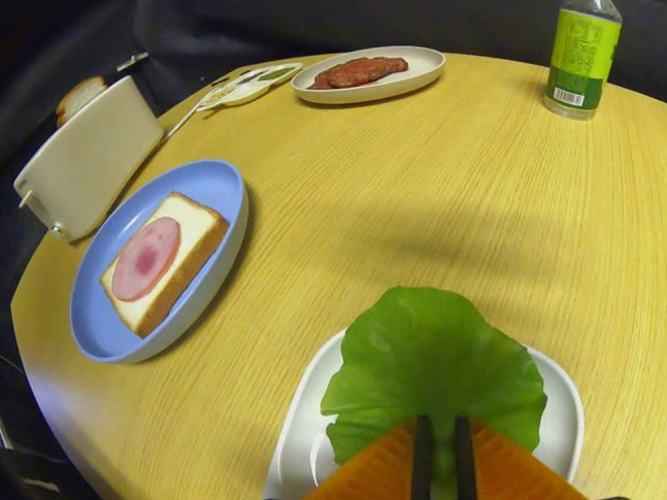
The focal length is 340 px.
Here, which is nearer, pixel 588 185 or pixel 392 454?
pixel 392 454

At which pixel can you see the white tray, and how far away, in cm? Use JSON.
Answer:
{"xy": [300, 437], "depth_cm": 15.5}

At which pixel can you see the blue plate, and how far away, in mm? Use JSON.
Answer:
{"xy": [211, 184], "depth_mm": 307}

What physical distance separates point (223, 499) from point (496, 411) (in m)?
0.18

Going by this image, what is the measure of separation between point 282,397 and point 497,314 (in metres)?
0.14

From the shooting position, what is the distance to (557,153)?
9.74 inches

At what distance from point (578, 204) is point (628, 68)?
1.489 ft

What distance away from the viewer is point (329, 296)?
8.63 inches

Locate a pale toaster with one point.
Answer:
(89, 159)

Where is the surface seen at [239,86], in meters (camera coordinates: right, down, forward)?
(-0.205, -0.348, 0.548)

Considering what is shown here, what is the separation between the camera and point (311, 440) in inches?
6.12

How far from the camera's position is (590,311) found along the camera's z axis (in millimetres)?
151

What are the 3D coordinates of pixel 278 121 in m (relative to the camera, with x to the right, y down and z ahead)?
(-0.084, -0.192, 0.416)

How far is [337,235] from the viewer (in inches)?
9.91

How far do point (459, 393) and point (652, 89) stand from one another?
0.65m

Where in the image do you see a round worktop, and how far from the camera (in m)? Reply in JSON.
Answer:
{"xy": [501, 220], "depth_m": 0.216}

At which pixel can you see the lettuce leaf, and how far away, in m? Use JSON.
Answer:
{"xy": [431, 369], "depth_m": 0.141}

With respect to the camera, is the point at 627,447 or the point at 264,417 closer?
the point at 627,447

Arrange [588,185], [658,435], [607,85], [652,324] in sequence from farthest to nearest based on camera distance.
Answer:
[607,85]
[588,185]
[652,324]
[658,435]

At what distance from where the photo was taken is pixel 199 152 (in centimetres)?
42.8

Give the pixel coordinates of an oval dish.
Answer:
(412,76)

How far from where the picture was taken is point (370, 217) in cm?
25.4

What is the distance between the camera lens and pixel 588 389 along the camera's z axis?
12.4 centimetres
